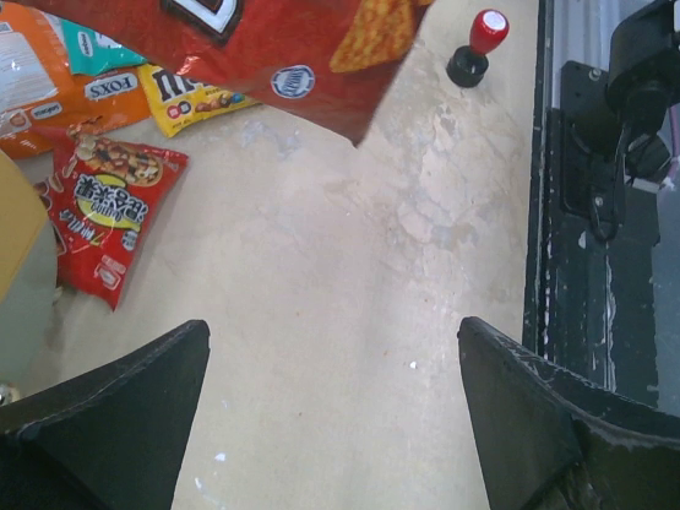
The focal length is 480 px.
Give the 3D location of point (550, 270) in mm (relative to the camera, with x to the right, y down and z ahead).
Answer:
(203, 15, 450)

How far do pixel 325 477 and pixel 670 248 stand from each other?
1.350ft

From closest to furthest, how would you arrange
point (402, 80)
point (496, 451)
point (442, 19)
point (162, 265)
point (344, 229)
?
point (496, 451) < point (162, 265) < point (344, 229) < point (402, 80) < point (442, 19)

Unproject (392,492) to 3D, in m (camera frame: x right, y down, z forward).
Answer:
(0.040, 0.181, 0.362)

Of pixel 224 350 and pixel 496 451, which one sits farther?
pixel 224 350

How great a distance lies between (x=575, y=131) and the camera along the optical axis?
0.500 meters

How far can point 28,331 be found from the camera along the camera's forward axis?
0.313 meters

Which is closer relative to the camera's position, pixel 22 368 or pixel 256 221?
pixel 22 368

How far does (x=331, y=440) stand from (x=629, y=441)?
33.5cm

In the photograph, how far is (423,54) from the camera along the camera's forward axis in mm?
519

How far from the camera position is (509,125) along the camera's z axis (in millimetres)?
507

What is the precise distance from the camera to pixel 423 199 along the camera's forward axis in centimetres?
45.6

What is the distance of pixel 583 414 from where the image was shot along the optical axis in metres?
0.073

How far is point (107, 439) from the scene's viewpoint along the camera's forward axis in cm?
8.9

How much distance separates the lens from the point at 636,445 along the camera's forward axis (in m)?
0.056

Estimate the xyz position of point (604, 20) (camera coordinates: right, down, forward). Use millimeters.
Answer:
(338, -300, 586)

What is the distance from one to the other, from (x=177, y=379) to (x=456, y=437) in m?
0.318

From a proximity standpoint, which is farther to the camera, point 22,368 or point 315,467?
point 315,467

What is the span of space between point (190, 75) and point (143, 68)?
8.92 inches

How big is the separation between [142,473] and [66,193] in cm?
29.2

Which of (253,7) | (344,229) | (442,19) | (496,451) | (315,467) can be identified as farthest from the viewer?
(442,19)

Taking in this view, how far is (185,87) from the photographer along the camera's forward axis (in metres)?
0.419
